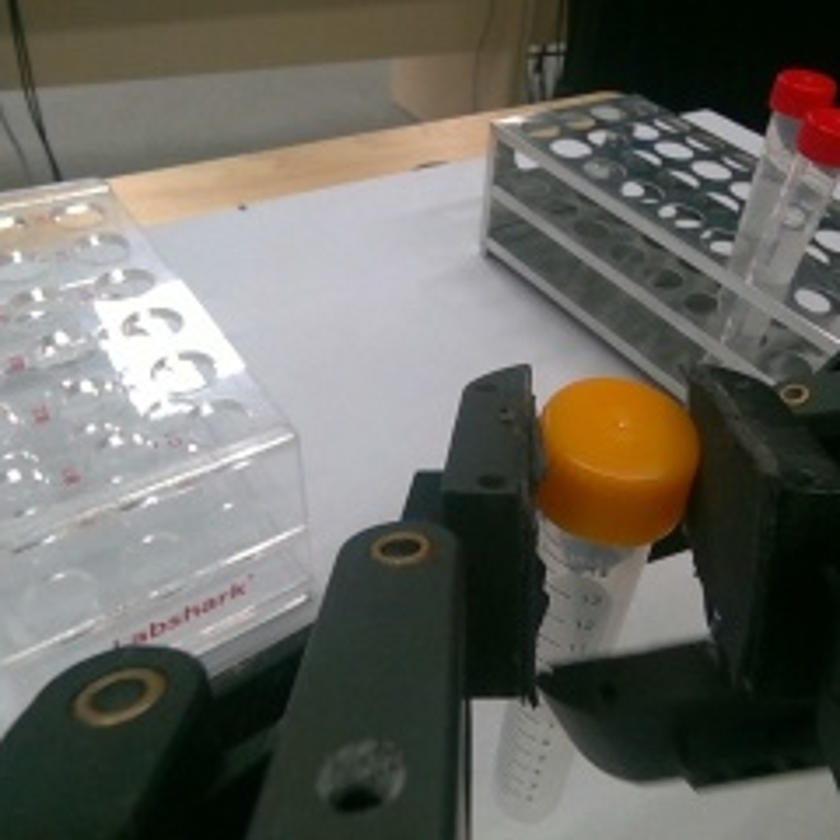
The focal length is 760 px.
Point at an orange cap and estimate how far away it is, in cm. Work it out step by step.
Position in the image: (617, 428)
Opposite edges: (617, 379), (617, 544)
Span in pixels = 544 - 379 = 165 px
True span ≈ 1.9 cm
Depth = focal length · true span / span in pixels = 760 · 1.9 / 165 = 8.8 cm
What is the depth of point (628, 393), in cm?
8.9
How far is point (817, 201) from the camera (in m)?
0.258
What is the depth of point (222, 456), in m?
0.187
